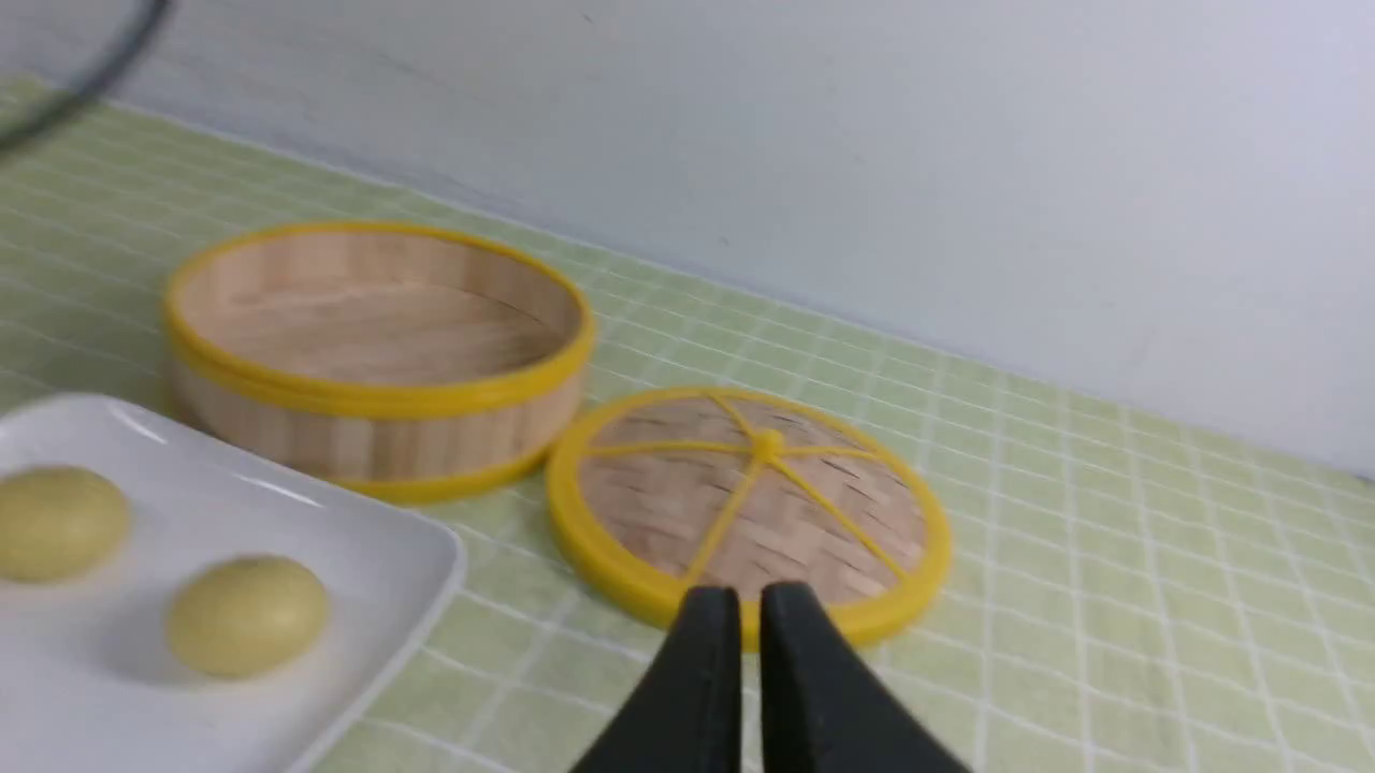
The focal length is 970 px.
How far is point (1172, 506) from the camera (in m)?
0.64
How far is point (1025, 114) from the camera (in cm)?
68.9
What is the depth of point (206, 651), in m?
0.35
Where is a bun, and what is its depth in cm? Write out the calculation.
Position in the image: (58, 521)
Edges: (66, 466), (66, 579)
Span in pixels = 579 - 466 = 113 px
Physical span ≈ 4.6 cm
Distance from the camera = focal length · physical span / span in pixels = 970 · 4.6 / 113 = 39.5 cm
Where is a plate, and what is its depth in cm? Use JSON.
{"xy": [355, 549], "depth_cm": 43.8}
